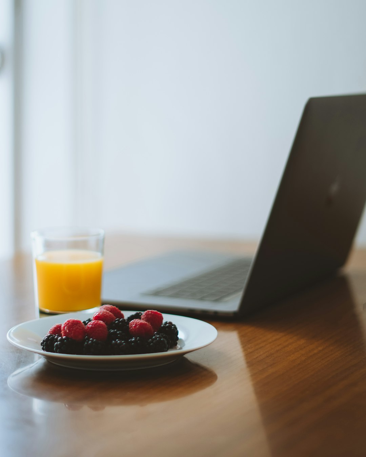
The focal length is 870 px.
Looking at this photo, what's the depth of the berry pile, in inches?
roughly 28.6 inches
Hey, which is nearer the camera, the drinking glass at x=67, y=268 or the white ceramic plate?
the white ceramic plate
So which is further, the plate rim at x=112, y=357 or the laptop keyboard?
the laptop keyboard
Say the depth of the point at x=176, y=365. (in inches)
roughly 29.6 inches
